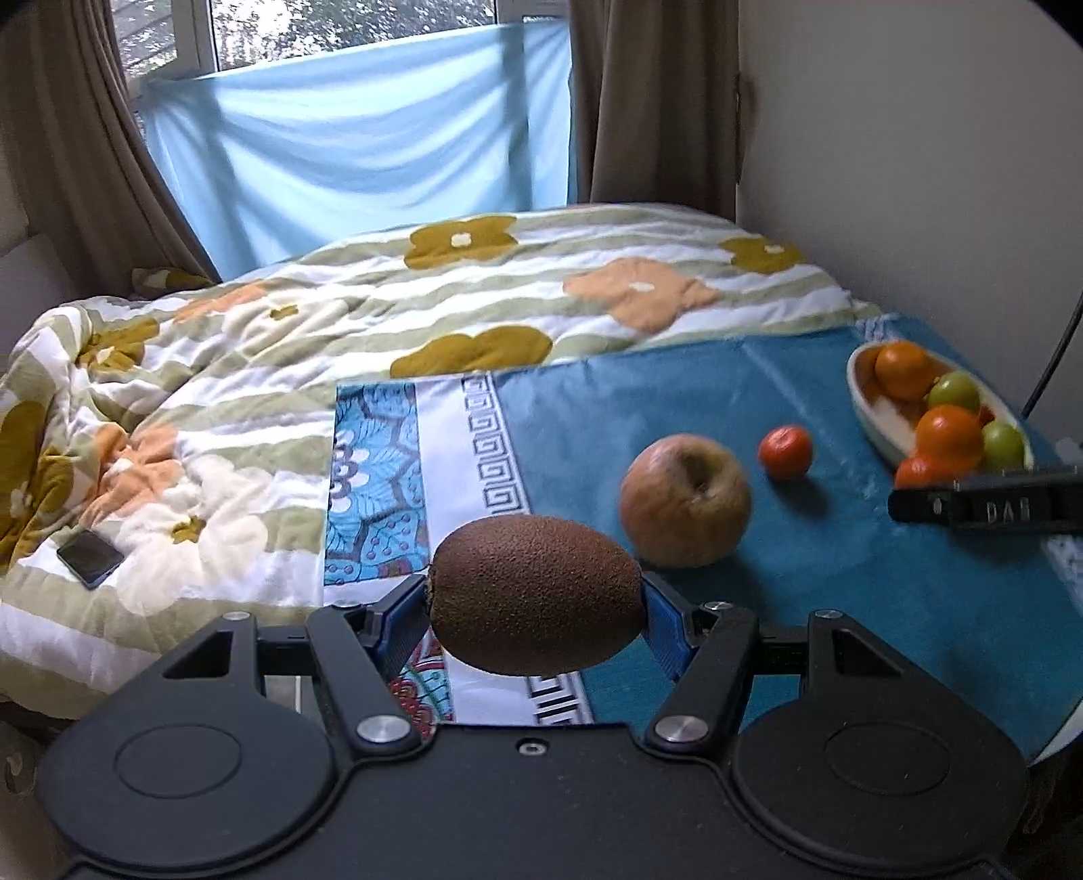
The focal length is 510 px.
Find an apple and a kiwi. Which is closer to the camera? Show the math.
Apple: at (686, 496), depth ≈ 23.9 cm
Kiwi: at (524, 594), depth ≈ 12.2 cm
Depths: 12.2 < 23.9
Closer to the camera: kiwi
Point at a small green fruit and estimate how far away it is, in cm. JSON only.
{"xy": [956, 389], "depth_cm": 30.9}
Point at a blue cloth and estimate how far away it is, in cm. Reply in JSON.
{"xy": [279, 160], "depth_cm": 116.7}
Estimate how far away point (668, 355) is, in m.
0.429
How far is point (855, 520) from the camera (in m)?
0.289
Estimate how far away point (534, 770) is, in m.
0.056
